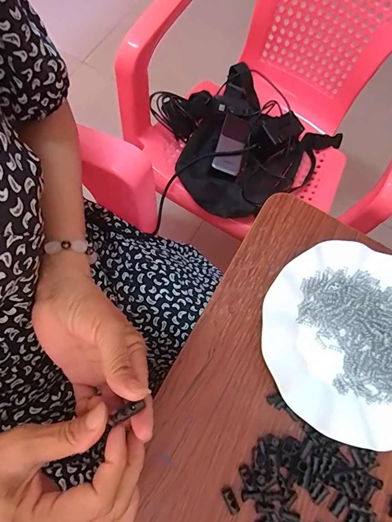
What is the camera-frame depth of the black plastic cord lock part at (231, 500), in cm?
29.3
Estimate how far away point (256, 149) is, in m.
0.606
